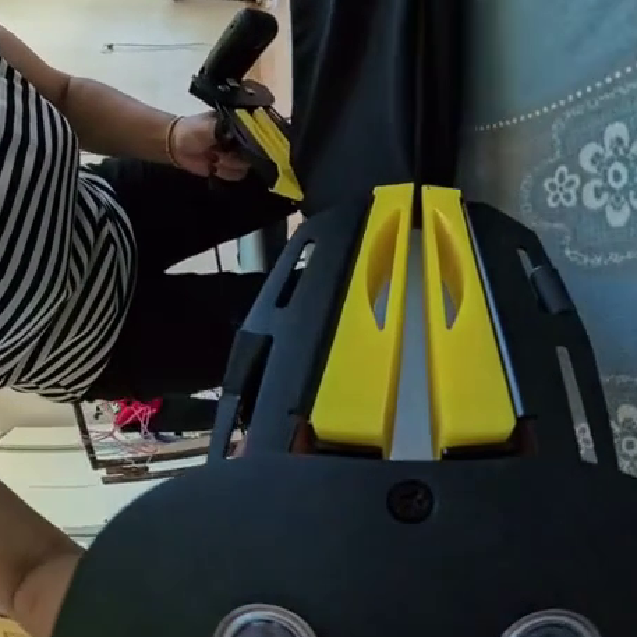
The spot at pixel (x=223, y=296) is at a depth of 51 centimeters.
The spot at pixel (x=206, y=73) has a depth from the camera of 31 centimeters.
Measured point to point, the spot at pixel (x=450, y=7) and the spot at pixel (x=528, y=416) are 15 centimeters apart.
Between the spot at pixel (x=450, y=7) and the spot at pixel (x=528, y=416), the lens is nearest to the spot at pixel (x=528, y=416).
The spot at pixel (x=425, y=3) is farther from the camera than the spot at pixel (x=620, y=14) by 6 centimeters.
